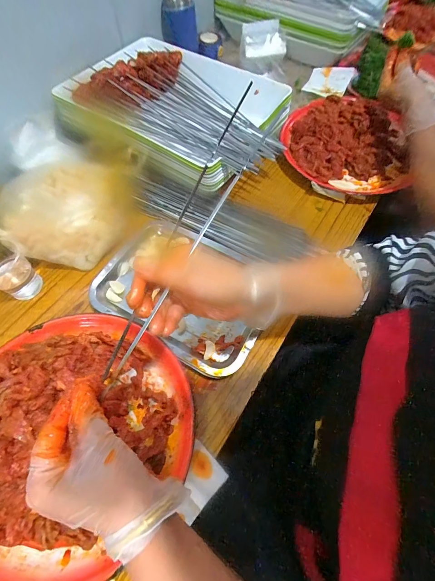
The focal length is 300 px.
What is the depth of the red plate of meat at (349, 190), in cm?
61.4
